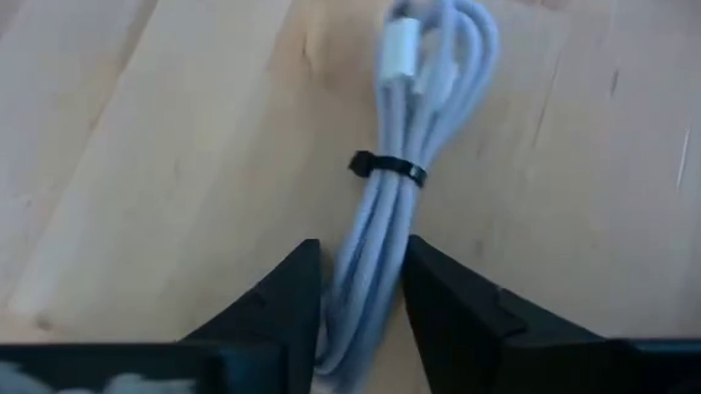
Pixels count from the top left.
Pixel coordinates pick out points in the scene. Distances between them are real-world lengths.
The straight-line distance between pixel (408, 62) and pixel (588, 57) is 2.1 inches.
The straight-line distance between pixel (36, 153) and pixel (219, 243) is 2.4 inches.
The straight-line distance between pixel (444, 176) and pixel (391, 187) is 0.7 inches.
The range from the camera to pixel (219, 243) is 4.1 inches.
The depth of pixel (408, 62) is 3.8 inches.
From the lens, pixel (444, 176) is about 4.0 inches away.
